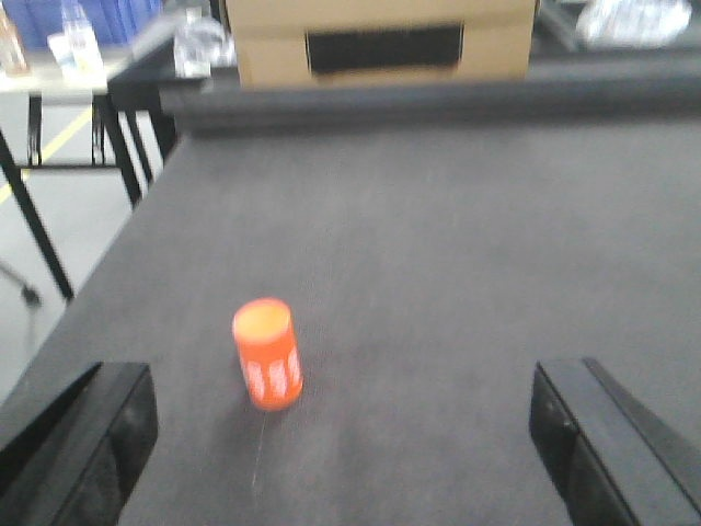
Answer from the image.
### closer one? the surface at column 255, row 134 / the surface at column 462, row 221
the surface at column 462, row 221

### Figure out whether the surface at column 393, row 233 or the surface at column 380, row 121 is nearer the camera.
the surface at column 393, row 233

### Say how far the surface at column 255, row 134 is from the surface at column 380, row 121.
about 8.4 inches

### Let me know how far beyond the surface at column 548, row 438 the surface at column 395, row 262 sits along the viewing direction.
about 20.0 inches

